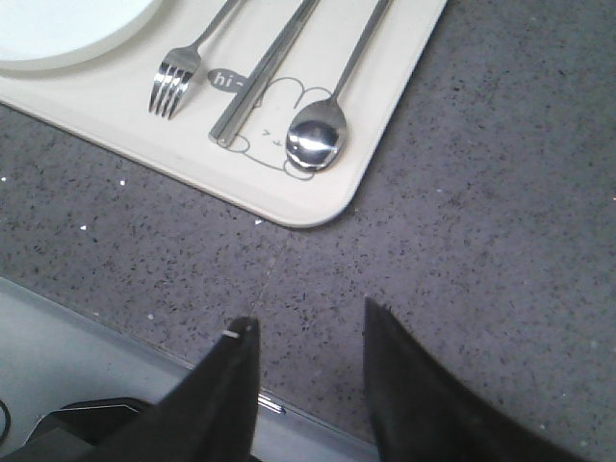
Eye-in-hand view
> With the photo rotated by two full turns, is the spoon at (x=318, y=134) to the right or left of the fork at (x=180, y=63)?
right
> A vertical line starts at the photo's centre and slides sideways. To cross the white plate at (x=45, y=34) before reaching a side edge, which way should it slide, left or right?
left
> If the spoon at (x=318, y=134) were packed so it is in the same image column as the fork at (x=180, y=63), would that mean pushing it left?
yes
